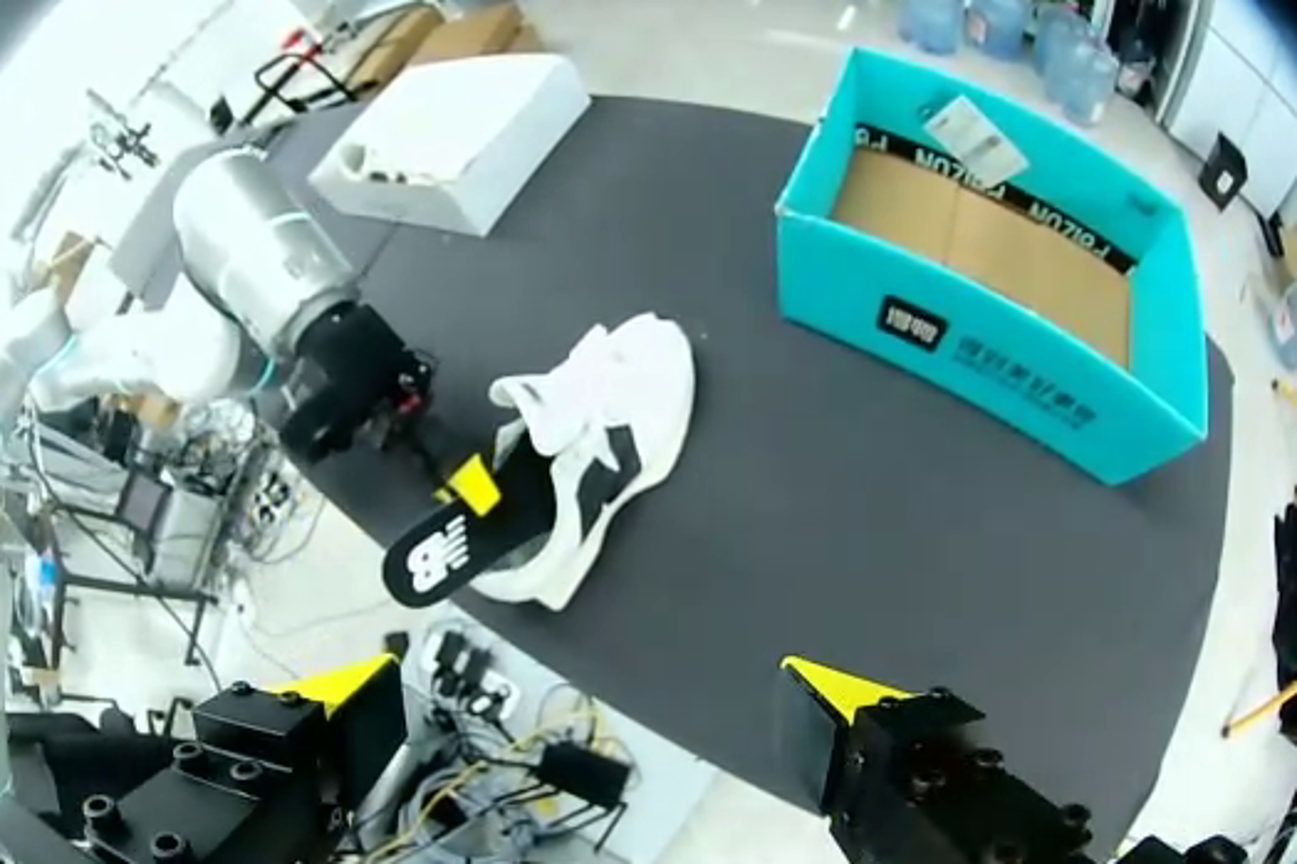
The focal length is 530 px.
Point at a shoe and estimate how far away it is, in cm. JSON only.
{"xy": [607, 417], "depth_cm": 41.9}
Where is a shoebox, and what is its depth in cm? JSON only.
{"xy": [961, 238], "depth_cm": 41.9}
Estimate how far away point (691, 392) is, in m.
0.465
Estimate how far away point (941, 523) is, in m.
0.386
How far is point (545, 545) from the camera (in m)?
0.418
